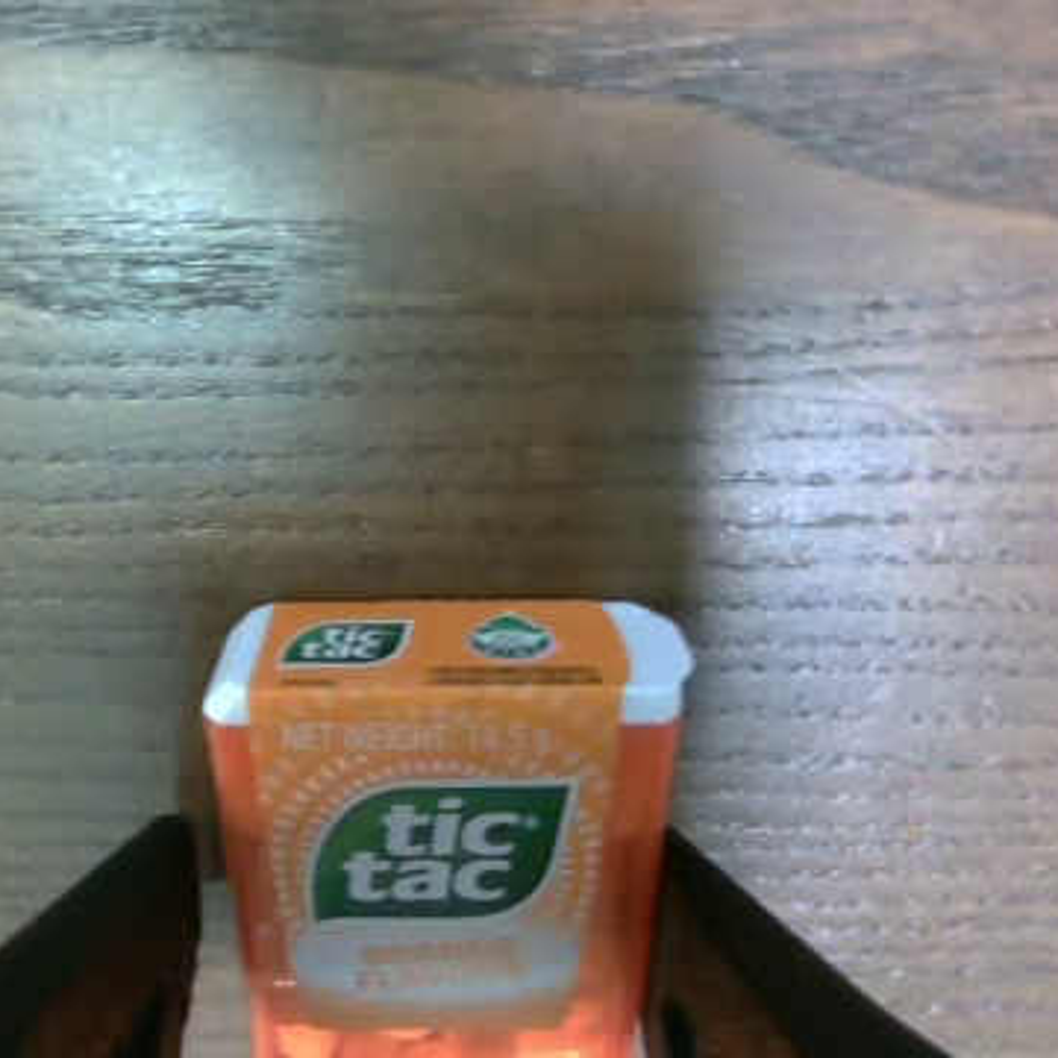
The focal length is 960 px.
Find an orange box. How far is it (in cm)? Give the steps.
Position in the image: (445, 733)
Endpoints: (224, 830), (662, 830)
Span in the image = 662 − 224 = 438 px
Actual span ≈ 3.6 cm
Depth = focal length × actual span ÷ span in the image = 960 × 3.6 ÷ 438 = 7.9 cm
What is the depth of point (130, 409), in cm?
8.0
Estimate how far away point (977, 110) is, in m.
0.069
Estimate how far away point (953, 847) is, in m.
0.094
